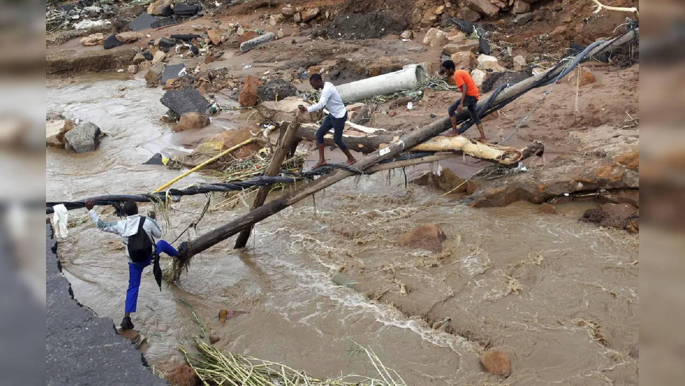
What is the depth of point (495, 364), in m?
4.902
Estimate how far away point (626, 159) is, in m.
7.270
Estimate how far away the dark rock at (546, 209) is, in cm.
744.9
